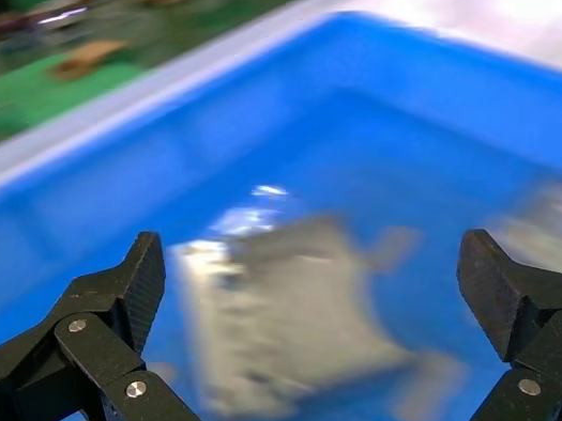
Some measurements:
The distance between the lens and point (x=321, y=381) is 10.0 inches.
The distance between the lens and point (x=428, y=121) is 16.8 inches.
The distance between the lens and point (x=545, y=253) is 12.0 inches.
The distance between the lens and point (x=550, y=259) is 11.9 inches.
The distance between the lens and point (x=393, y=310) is 11.3 inches.
